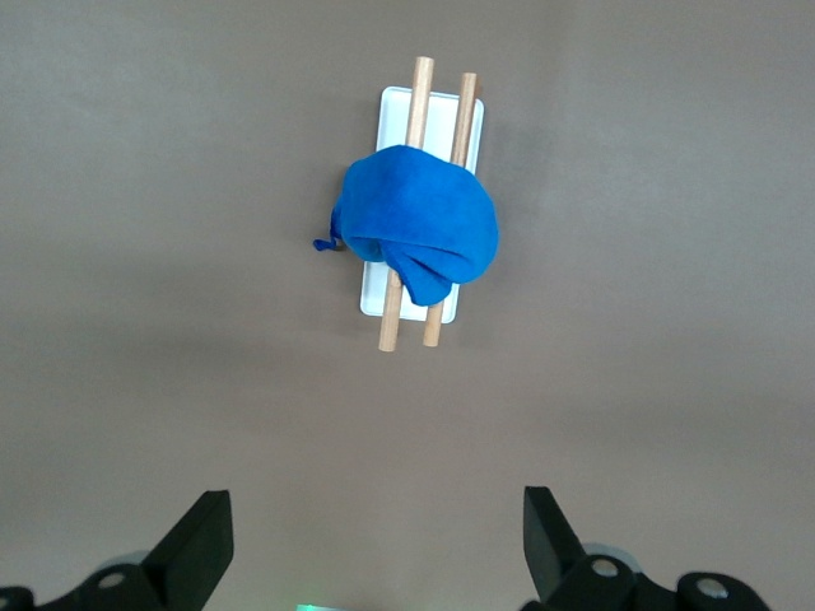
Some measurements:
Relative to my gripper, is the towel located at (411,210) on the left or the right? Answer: right
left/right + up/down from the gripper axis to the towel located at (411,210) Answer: Right by 0.4 in / up by 4.8 in.
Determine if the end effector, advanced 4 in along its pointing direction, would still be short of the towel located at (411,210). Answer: Yes.
